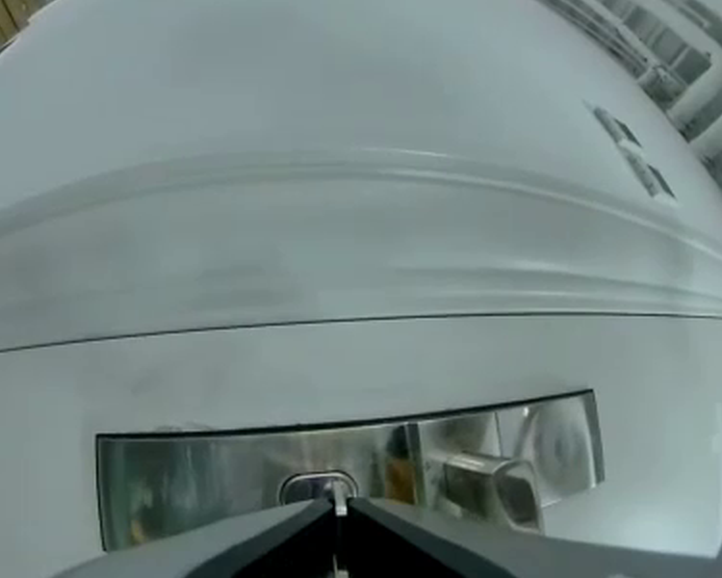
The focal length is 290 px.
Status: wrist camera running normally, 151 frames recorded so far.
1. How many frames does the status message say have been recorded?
The status message says 151 frames have been recorded.
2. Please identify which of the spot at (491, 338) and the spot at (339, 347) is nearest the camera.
spot at (339, 347)
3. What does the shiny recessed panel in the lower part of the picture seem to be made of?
It seems to be made of metal.
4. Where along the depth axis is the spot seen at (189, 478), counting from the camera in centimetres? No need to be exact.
10
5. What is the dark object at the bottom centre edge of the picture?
The tip of the gripper
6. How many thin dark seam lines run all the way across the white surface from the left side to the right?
There is one thin dark seam line.
